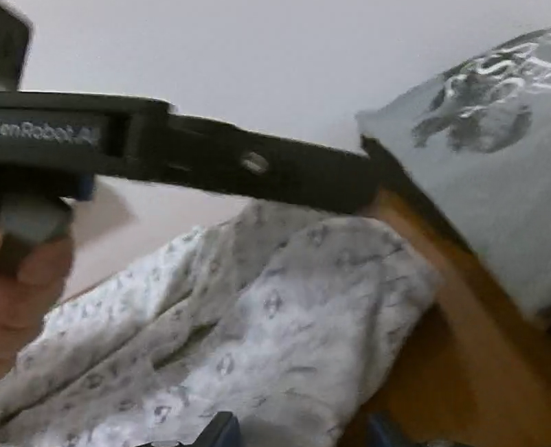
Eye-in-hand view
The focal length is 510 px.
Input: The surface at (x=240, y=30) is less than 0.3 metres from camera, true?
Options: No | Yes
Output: No
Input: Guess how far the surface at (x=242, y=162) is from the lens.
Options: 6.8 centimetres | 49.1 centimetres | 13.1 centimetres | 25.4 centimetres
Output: 13.1 centimetres
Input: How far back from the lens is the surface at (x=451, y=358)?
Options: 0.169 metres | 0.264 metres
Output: 0.169 metres
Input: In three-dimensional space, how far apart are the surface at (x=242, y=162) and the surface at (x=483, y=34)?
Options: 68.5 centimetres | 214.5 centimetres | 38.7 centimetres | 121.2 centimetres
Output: 38.7 centimetres
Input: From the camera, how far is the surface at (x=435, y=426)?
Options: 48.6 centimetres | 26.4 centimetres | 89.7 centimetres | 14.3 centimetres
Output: 14.3 centimetres
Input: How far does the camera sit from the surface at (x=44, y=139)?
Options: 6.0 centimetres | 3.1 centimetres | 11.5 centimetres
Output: 11.5 centimetres
